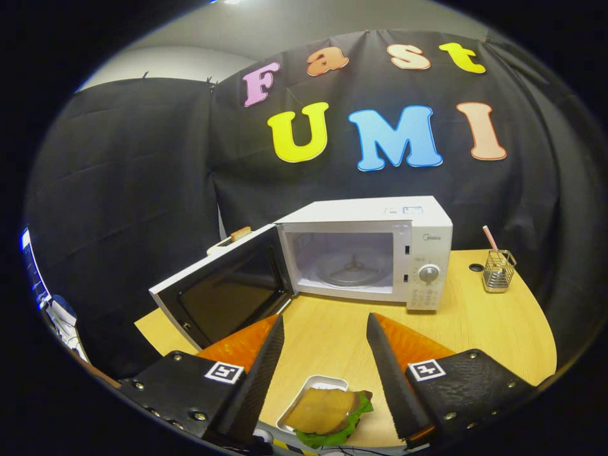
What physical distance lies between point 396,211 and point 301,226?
214 mm

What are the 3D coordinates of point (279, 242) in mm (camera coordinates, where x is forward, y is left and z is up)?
(492, 59, -40)

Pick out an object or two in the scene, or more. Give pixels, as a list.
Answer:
- sandwich (323, 411)

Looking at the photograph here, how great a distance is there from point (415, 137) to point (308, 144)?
18.16 inches

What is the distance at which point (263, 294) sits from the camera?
443 millimetres

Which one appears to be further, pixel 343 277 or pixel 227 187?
pixel 227 187

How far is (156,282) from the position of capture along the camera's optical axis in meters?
0.830

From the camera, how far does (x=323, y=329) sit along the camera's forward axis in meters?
0.399

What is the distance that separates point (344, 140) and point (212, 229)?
91.2 cm

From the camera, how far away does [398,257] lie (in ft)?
1.199

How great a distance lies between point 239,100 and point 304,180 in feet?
2.478

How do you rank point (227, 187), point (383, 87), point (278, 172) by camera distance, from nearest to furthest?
1. point (383, 87)
2. point (278, 172)
3. point (227, 187)

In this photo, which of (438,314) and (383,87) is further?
(383,87)

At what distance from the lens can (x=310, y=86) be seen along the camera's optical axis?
77.1cm

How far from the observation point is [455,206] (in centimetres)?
61.9

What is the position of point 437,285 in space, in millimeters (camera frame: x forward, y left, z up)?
(340, -266, -132)

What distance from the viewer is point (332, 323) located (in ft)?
1.344

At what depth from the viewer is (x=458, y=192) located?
23.66 inches
